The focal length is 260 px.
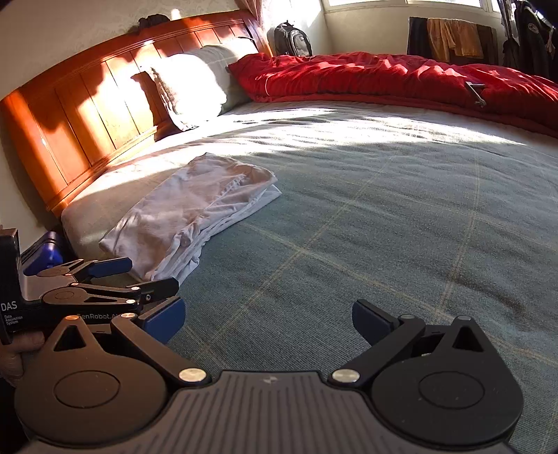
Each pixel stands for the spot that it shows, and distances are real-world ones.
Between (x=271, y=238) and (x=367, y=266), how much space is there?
0.401ft

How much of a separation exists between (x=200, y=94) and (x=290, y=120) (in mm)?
523

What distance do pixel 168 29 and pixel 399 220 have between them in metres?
1.311

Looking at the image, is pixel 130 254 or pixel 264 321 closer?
pixel 264 321

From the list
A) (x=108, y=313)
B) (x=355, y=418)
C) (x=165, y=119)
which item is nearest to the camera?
(x=355, y=418)

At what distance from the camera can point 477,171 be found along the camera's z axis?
32.1cm

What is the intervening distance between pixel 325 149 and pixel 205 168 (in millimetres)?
243

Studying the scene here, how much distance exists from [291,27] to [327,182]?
5.869 ft

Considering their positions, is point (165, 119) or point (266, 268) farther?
point (165, 119)

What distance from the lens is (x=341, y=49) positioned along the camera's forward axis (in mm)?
1939

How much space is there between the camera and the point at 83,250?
456 mm

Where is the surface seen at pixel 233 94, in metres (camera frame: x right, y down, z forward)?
(-0.174, -0.669, 1.056)

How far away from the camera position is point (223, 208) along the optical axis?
353 millimetres

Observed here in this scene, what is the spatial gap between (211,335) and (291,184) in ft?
0.864

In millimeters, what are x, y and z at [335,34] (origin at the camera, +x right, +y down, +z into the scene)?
(622, -1977, 1862)

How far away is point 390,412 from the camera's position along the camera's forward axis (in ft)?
0.133

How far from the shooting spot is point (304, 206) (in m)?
0.352

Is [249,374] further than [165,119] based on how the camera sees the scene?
No

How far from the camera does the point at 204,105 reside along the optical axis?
979 millimetres

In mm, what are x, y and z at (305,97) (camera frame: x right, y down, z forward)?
(127, -527, 854)

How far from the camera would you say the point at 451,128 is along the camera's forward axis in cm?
46.0

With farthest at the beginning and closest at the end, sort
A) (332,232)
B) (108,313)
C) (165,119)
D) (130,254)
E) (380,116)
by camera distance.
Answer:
(165,119) > (380,116) > (130,254) > (332,232) > (108,313)

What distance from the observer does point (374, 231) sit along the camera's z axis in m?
0.285
